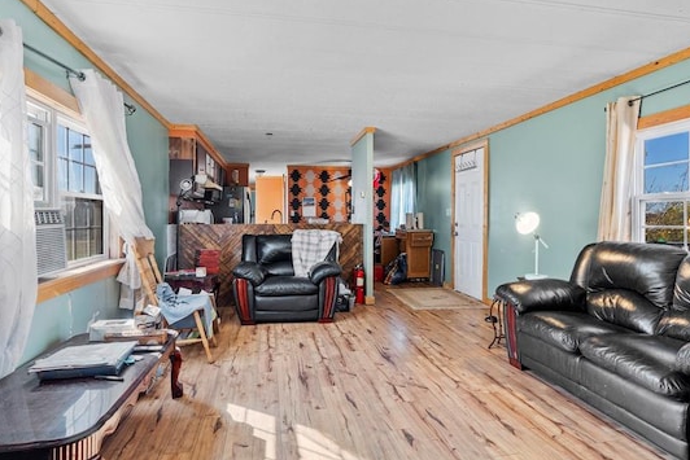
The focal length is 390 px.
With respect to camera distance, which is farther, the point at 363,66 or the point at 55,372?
the point at 363,66

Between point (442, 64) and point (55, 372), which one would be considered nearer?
point (55, 372)

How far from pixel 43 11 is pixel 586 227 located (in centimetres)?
449

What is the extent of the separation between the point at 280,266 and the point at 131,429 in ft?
9.35

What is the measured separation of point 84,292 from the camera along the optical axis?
9.06 feet

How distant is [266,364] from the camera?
3.22 m

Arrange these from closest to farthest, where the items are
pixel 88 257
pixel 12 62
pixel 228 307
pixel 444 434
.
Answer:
pixel 12 62
pixel 444 434
pixel 88 257
pixel 228 307

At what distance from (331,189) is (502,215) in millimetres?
5314

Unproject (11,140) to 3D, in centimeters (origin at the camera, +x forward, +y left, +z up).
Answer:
(174, 150, 40)

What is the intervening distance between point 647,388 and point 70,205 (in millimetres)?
3793

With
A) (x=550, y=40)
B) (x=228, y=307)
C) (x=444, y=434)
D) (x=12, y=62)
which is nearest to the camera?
(x=12, y=62)

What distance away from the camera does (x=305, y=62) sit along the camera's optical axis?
3.06 m

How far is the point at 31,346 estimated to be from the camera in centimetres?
213

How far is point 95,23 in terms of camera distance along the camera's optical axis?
243cm

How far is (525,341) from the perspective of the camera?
2949 mm

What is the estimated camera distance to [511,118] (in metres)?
4.79

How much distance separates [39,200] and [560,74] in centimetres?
402

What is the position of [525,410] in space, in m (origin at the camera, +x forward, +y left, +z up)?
(2.46, -1.13, -1.12)

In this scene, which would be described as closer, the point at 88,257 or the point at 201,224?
the point at 88,257

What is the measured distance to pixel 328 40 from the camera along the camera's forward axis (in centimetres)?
266

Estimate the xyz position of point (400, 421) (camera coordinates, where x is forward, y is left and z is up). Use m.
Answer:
(2.33, -0.33, -1.13)

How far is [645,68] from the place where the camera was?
311cm

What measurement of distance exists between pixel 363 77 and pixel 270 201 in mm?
8902
